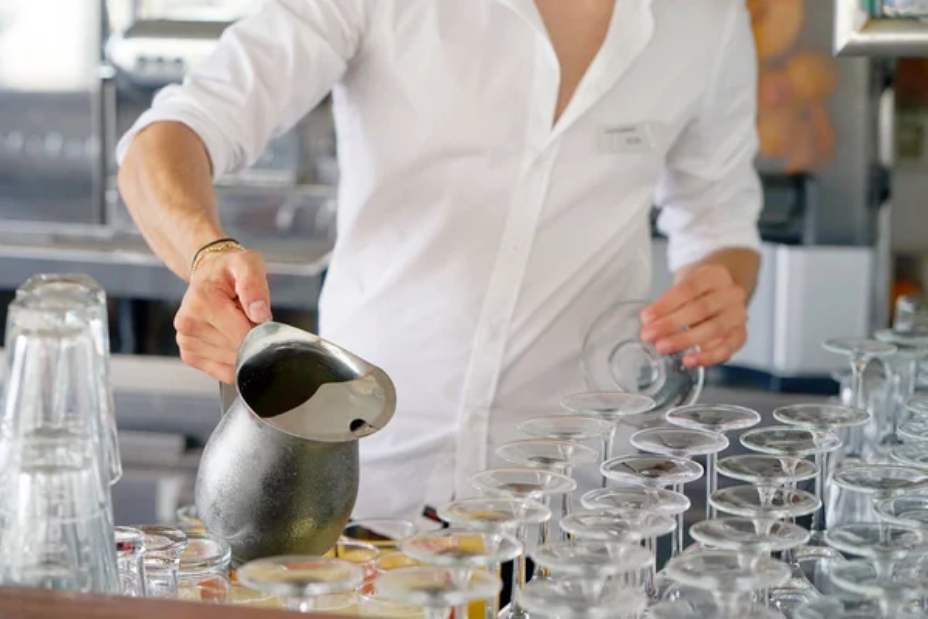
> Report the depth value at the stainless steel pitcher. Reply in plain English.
The stainless steel pitcher has a depth from the camera of 1.83 meters.
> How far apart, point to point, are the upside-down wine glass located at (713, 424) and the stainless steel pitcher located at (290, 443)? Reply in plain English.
From the upside-down wine glass located at (713, 424) to the stainless steel pitcher located at (290, 443) it is 0.39 meters.
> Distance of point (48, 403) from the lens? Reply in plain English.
Seen from the camera, point (48, 403) lies at a depth of 1.68 meters.
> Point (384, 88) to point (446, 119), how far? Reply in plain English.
The Euclidean distance from point (384, 88) to point (446, 119) measures 0.08 meters.
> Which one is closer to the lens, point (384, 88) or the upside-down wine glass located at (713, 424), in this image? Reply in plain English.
Of point (384, 88) and the upside-down wine glass located at (713, 424), nearest the camera position is the upside-down wine glass located at (713, 424).
